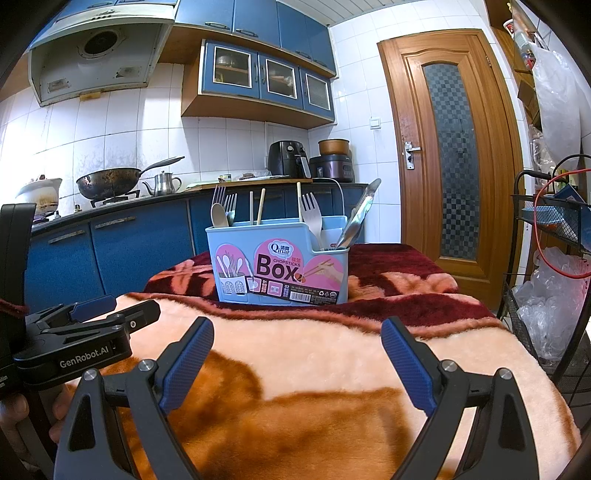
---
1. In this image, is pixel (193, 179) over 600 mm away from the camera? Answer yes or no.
yes
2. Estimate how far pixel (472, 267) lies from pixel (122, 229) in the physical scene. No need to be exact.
around 1755 mm
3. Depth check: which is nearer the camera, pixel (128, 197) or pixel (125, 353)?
pixel (125, 353)
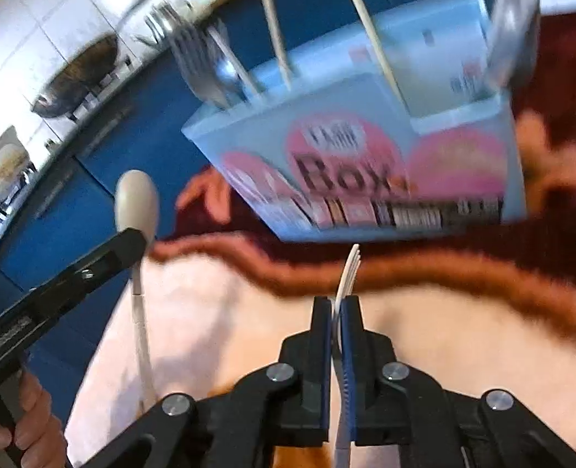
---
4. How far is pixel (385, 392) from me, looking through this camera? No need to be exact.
around 76 mm
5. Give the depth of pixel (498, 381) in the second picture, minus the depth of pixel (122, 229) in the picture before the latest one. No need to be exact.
-478 mm
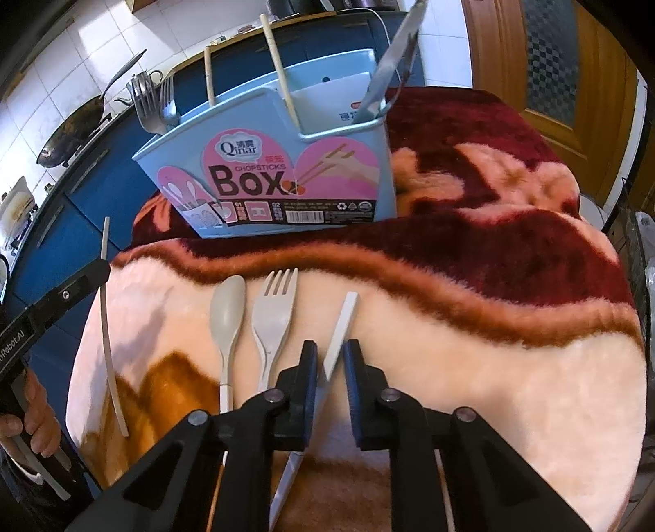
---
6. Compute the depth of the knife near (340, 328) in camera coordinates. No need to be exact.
around 128 mm
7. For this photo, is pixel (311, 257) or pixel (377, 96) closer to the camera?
pixel (377, 96)
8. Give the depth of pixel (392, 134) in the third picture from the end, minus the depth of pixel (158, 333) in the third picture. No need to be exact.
1120 mm
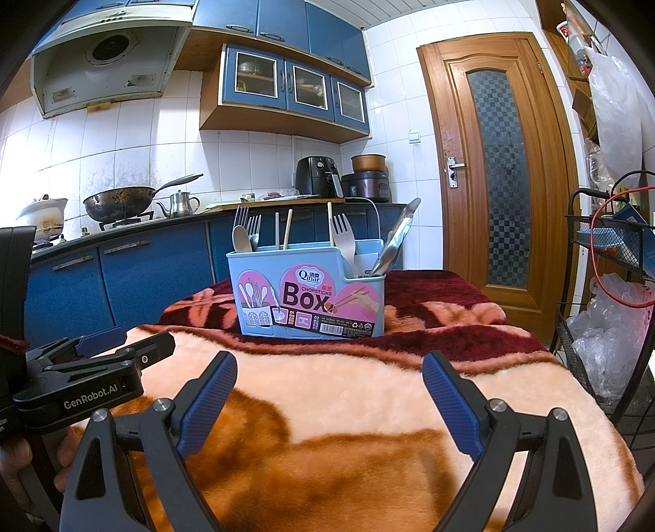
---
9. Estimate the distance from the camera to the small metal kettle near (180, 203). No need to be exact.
around 999 mm
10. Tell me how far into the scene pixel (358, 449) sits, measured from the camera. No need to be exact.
around 133 mm
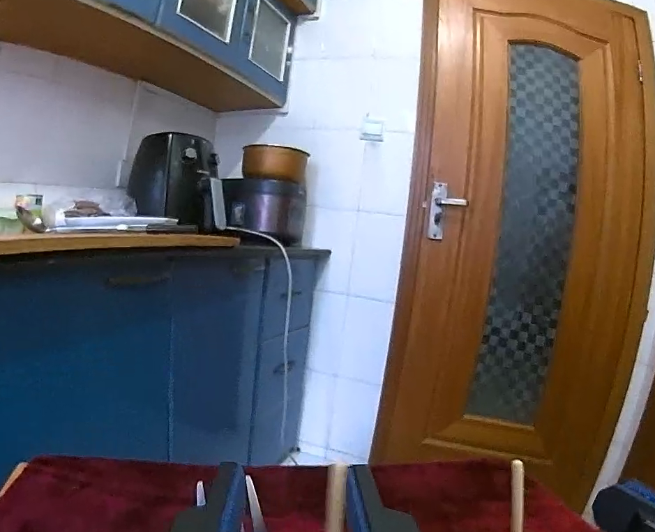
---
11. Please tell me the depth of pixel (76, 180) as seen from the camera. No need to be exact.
around 1070 mm
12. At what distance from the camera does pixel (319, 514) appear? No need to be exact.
around 324 mm
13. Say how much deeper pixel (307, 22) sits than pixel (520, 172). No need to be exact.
around 273 mm
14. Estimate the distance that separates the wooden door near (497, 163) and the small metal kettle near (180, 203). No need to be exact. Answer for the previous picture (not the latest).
around 1638 mm
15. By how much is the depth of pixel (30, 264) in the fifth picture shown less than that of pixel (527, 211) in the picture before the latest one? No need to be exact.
504 mm
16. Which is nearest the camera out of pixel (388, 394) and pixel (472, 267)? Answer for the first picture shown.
pixel (388, 394)
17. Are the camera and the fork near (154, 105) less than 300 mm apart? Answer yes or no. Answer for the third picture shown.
yes
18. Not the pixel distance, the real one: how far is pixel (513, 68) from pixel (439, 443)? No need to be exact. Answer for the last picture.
around 1294 mm
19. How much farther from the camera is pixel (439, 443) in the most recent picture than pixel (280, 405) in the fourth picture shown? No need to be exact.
1140 mm
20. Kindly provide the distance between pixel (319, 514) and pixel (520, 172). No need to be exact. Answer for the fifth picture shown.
around 1246 mm
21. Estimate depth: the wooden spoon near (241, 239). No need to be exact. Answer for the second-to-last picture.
around 329 mm
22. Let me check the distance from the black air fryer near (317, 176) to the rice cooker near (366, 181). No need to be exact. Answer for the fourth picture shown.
around 336 mm
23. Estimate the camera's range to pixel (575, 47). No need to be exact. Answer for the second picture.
around 188 mm
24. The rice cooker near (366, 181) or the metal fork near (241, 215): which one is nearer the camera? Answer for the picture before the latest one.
the metal fork
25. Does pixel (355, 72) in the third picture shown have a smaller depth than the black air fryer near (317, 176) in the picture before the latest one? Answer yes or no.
yes
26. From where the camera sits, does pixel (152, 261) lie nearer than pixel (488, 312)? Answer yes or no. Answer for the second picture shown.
no
